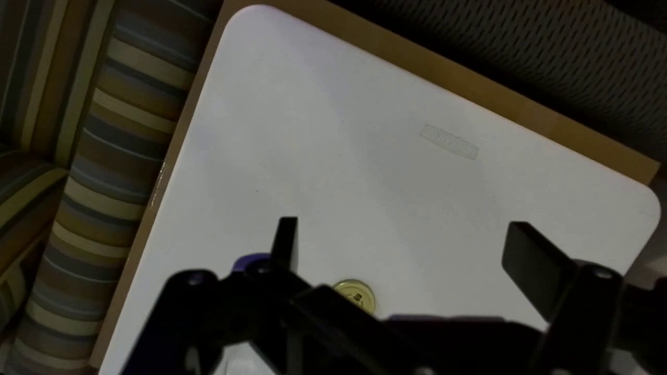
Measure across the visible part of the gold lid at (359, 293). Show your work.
Physical size: about 5.7 cm
Edge pixels: (341, 281), (375, 304)
Size in the image = sqrt((375 - 341)^2 + (304 - 281)^2) = 41 px
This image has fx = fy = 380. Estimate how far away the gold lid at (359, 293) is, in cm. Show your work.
Depth = focal length * physical size / size in the image = 380 * 5.7 / 41 = 52.8 cm
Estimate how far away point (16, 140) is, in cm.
69.8
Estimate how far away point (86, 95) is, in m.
0.681
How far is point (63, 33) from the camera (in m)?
0.661
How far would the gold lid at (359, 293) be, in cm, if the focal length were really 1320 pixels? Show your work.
Depth = focal length * physical size / size in the image = 1320 * 5.7 / 41 = 183.5 cm
